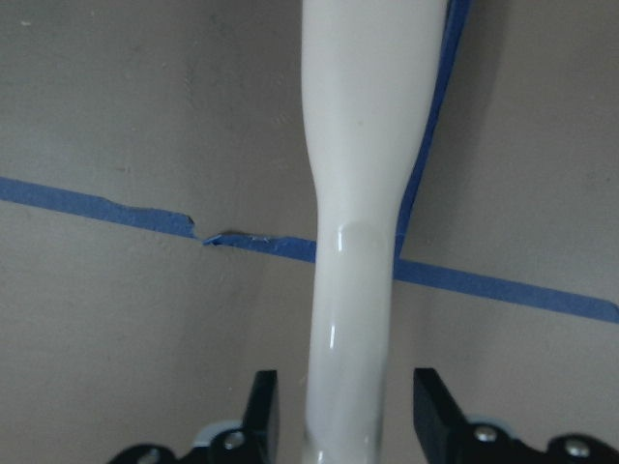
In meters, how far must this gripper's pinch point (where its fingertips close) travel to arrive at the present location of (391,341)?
0.050

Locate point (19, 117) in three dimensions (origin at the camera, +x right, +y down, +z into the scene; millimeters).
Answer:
(-116, -46, 177)

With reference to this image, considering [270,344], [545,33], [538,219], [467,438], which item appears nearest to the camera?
[467,438]

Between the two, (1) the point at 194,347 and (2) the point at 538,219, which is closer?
(2) the point at 538,219

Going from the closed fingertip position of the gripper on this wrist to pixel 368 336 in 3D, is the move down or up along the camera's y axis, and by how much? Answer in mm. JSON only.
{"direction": "up", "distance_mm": 29}

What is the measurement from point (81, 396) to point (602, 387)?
24.7cm

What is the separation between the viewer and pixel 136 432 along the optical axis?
0.728 ft

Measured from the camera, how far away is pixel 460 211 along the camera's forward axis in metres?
0.185

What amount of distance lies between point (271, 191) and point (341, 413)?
0.094 m

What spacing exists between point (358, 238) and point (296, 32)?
0.091m

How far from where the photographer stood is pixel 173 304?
0.658ft

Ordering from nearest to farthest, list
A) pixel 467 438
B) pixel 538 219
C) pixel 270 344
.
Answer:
1. pixel 467 438
2. pixel 538 219
3. pixel 270 344

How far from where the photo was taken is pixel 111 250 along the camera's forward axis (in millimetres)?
193

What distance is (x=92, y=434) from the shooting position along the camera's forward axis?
0.731 ft

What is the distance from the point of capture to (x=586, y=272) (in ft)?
0.630

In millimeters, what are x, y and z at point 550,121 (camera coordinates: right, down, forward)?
(93, -44, 174)

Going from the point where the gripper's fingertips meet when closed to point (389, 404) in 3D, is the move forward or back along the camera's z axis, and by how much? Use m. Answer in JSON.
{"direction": "forward", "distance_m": 0.053}

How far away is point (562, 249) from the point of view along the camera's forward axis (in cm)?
18.9

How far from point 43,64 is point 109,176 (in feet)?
0.157

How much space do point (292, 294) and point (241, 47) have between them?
103mm

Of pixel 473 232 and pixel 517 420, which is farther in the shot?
pixel 517 420

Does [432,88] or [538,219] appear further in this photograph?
[538,219]

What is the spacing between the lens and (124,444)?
8.82 inches

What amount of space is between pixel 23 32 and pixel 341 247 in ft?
0.489

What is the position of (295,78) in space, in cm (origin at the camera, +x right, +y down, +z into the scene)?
(-0.6, -5.9, 17.1)

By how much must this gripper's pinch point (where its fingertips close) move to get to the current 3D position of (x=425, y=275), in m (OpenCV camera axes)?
(0.037, -0.040, 0.033)

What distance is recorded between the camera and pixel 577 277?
19.3 cm
